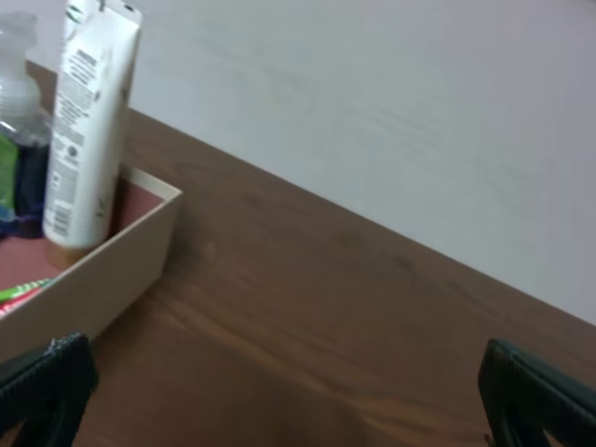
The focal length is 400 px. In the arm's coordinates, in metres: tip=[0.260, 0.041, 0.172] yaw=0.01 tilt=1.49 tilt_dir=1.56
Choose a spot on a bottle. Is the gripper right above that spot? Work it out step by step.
Bottle: pixel (1, 118)
Spot straight below the gripper: below the picture
Gap right in the picture ≈ -0.193 m
Gap up in the picture ≈ 0.218 m
Picture right, in the arm's axes = (cos(yaw), sin(yaw)) = (cos(0.01), sin(0.01)) = (1.000, 0.010)
Picture up, in the arm's axes = (-sin(yaw), cos(yaw)) = (-0.010, 1.000)
Move = gap right × picture right + gap up × picture up = -0.193 × (1.000, 0.010) + 0.218 × (-0.010, 1.000) = (-0.195, 0.216) m
New position = tip + move = (0.260, 0.041) + (-0.195, 0.216) = (0.065, 0.257) m
Length of the move = √((-0.195)² + 0.216²) = 0.291 m
Lined up (within 0.02 m)? 0.291 ≥ 0.02, so no
